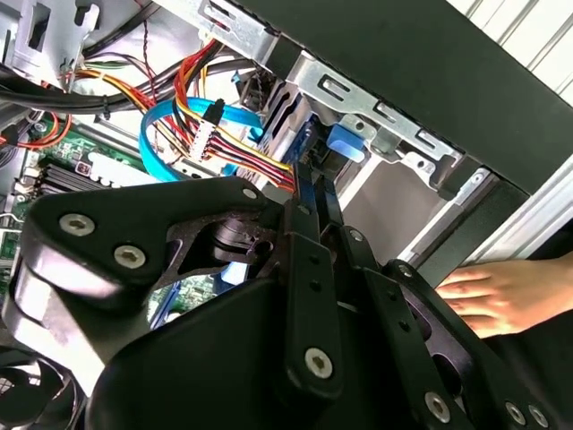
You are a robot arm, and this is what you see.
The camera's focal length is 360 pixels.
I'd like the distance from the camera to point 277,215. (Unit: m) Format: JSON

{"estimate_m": 0.120}

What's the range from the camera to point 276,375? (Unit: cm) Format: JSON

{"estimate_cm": 6.4}

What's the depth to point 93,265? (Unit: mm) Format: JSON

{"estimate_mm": 64}

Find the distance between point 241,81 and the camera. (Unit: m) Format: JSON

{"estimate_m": 0.275}

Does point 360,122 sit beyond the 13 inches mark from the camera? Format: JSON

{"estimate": false}

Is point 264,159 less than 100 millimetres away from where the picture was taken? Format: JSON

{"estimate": false}

